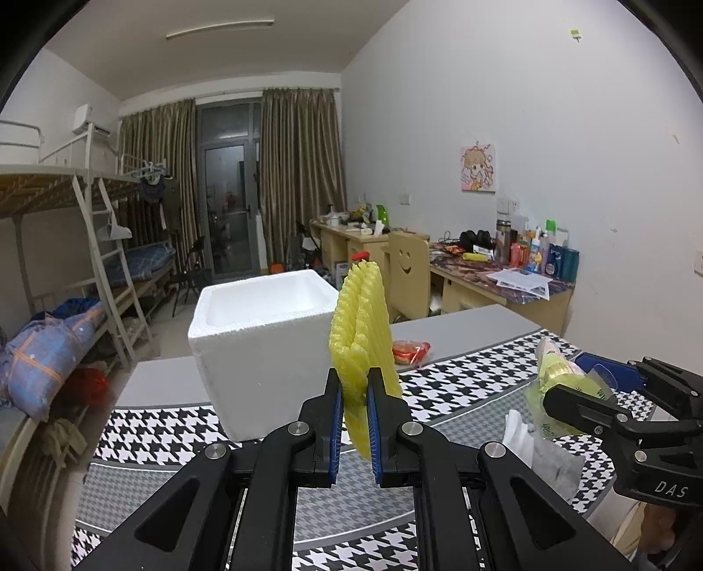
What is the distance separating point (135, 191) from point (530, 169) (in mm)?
3498

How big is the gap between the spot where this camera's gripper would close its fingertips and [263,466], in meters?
0.074

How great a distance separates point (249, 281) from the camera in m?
0.385

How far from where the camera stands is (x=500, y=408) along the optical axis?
33.5cm

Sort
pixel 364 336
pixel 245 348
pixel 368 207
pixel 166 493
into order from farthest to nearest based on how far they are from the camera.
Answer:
pixel 368 207 → pixel 245 348 → pixel 364 336 → pixel 166 493

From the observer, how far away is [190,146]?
2672 mm

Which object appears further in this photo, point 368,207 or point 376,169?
point 368,207

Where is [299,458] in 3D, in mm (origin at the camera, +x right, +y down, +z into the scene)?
(-16, 45, 70)

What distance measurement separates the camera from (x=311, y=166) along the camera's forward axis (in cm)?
338.7

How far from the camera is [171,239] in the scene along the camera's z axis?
2.935 meters

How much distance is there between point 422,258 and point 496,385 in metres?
0.833

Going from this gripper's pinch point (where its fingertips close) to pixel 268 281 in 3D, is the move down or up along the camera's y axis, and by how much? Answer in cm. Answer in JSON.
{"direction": "up", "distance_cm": 7.2}

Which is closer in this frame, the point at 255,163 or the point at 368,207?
the point at 368,207

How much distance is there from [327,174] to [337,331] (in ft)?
12.755

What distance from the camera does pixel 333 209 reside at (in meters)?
3.416

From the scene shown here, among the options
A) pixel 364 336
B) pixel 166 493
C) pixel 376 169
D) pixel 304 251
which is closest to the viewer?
pixel 166 493

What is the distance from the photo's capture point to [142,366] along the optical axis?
42.1cm

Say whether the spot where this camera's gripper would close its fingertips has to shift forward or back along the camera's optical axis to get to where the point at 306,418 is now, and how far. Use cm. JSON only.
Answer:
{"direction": "back", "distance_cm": 4.4}

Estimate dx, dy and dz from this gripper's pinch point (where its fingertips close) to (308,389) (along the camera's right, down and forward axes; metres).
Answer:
(-0.053, 0.064, 0.174)

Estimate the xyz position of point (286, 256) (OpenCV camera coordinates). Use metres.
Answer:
(-0.930, -0.681, 3.643)

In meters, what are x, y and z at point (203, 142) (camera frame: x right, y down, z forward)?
(-2.111, -2.298, 2.864)

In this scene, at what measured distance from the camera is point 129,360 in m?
1.581

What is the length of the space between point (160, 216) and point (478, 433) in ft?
12.593

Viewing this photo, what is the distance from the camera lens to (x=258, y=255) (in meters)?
3.690

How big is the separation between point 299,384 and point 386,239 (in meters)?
1.730

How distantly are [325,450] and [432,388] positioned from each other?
359 mm

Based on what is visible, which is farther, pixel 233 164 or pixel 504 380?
pixel 233 164
